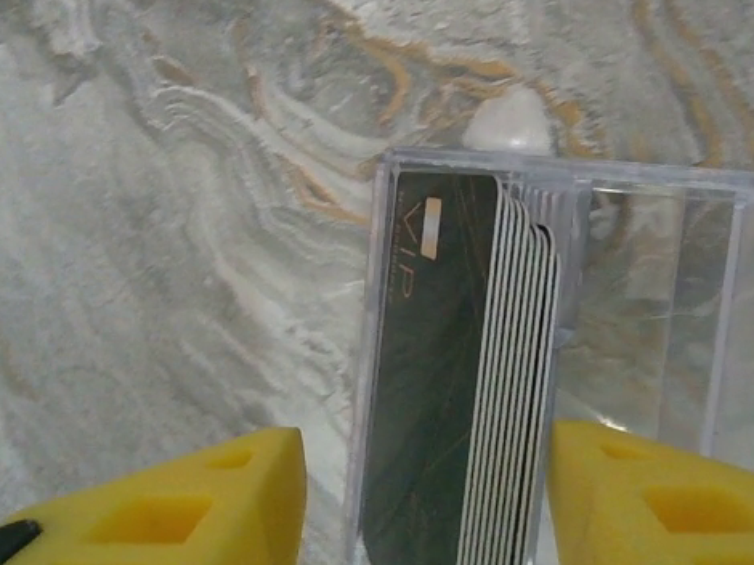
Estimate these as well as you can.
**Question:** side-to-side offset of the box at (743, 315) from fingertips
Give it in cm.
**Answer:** Looks like 6.5 centimeters right.

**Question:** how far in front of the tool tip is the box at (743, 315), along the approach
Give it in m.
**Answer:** I'd say 0.036 meters.

